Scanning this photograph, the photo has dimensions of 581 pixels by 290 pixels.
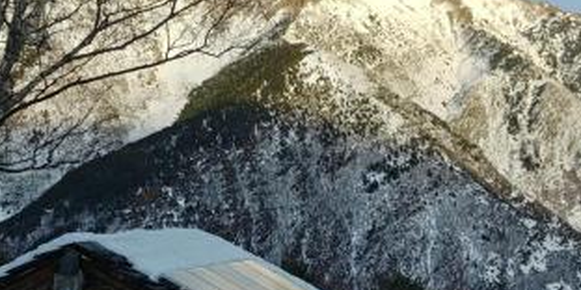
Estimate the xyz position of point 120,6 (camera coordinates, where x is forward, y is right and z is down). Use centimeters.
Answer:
(1370, -222, -180)

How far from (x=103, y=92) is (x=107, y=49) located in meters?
2.32

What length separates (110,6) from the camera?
13948 mm

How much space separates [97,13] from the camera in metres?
13.0

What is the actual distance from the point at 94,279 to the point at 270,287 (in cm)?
384

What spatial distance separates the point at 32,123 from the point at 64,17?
494 cm

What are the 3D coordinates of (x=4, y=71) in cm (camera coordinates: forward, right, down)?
(1288, -352, -91)

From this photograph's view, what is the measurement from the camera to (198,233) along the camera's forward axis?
16971mm

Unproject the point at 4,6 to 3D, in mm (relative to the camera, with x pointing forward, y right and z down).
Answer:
(12861, -3507, -1704)

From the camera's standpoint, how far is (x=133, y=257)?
40.1 feet

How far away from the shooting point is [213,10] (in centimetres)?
1404

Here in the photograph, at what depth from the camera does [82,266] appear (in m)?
11.9

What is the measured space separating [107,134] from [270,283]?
10.7ft

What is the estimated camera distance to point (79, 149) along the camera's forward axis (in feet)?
46.3

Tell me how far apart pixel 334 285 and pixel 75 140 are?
55122mm

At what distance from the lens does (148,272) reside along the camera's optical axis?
470 inches

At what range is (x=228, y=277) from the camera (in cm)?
1390

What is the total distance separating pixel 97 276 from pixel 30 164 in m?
2.57
